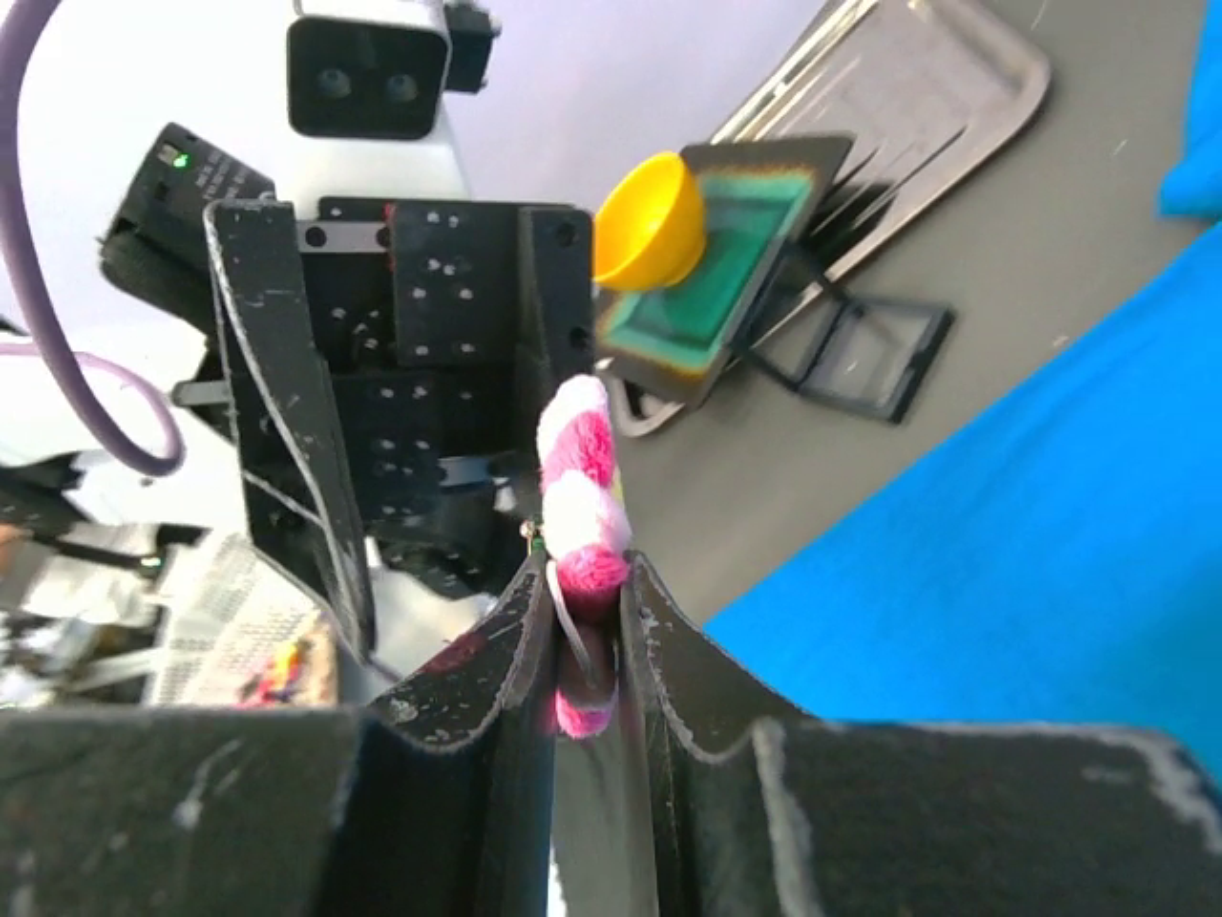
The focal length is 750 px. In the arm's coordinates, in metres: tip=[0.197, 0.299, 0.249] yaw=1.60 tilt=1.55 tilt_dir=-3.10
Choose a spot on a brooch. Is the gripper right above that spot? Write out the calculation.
Brooch: pixel (581, 478)
Going straight down, the gripper lands at: (1046, 791)
Offset right in the picture ≈ 0.020 m (measured parallel to the ground, though from here the point appears left of the landing spot)
Offset up in the picture ≈ -0.001 m
Picture right, in the arm's axes = (cos(yaw), sin(yaw)) = (cos(1.60), sin(1.60)) = (-0.029, 1.000)
Picture up, in the arm's axes = (-sin(yaw), cos(yaw)) = (-1.000, -0.029)
Move = offset right * picture right + offset up * picture up = 0.020 * (-0.029, 1.000) + (-0.001) * (-1.000, -0.029) = (0.000, 0.020) m
Goal = tip + move = (0.197, 0.299) + (0.000, 0.020) = (0.197, 0.319) m
Length of the move = sqrt(0.000^2 + 0.020^2) = 0.02000 m
Lined up (within 0.02 m)? 0.02000 >= 0.02, so no
